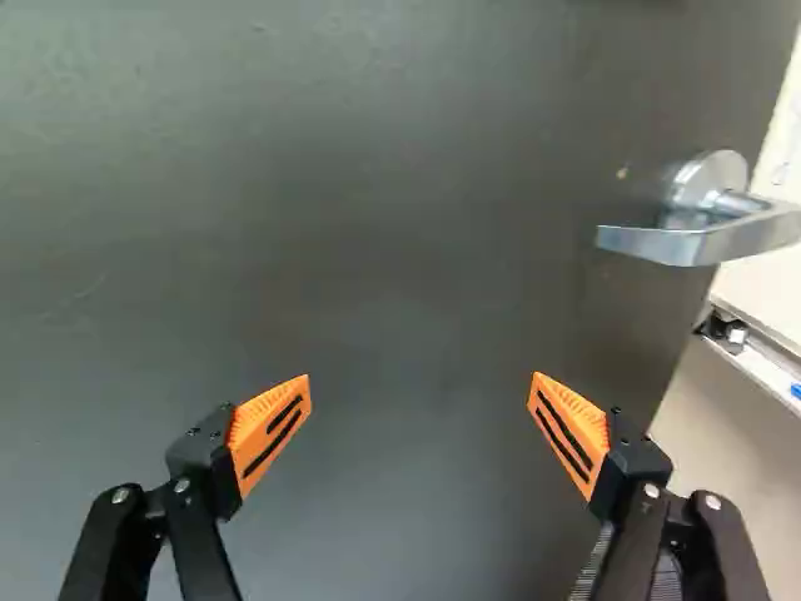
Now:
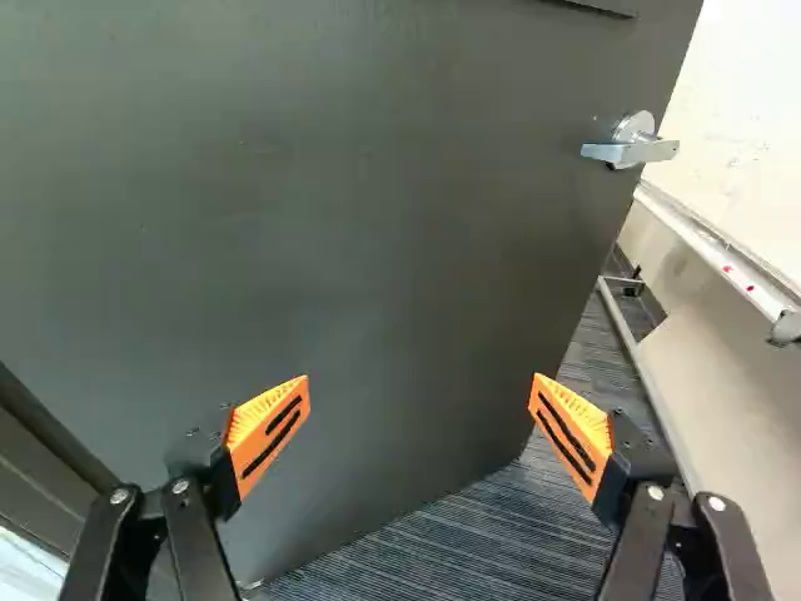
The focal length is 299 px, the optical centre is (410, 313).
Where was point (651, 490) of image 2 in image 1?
on the gripper
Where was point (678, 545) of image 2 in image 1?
on the gripper
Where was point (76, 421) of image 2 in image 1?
out of view
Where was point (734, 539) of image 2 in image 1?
on the gripper
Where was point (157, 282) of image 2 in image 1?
out of view
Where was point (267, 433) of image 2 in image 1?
on the gripper
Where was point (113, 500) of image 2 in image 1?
on the gripper
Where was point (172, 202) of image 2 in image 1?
out of view
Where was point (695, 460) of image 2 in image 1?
hidden
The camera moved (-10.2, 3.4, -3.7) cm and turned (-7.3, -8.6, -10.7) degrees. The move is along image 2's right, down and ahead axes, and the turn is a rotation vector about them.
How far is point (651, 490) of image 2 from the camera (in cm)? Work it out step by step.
In image 1: it moves with the camera, so can't triangulate
Depth by eye ≈ 10.3 cm
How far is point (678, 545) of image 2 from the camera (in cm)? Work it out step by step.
In image 1: it moves with the camera, so can't triangulate
Depth by eye ≈ 10.2 cm
